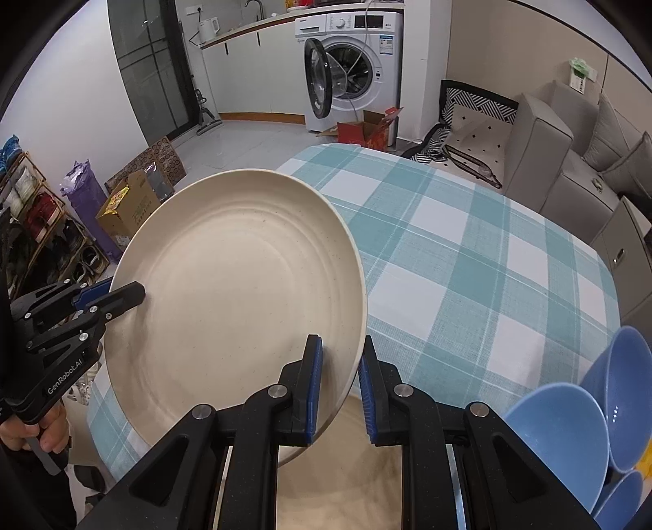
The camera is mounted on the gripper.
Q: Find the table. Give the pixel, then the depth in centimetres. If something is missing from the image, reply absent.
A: [469, 261], 29.0 cm
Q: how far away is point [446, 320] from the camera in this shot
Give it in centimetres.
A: 25.0 cm.
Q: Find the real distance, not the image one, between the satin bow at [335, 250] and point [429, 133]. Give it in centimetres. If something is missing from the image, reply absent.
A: absent
